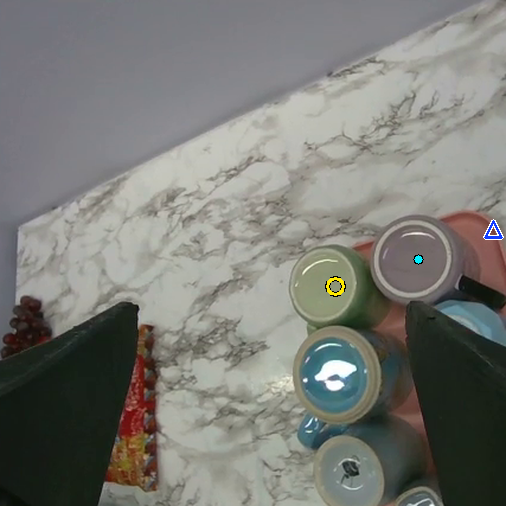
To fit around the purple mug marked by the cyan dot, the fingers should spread 3.4 inches.
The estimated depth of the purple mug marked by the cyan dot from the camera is 16.3 inches.
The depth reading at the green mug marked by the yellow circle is 17.5 inches.
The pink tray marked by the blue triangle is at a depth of 18.1 inches.
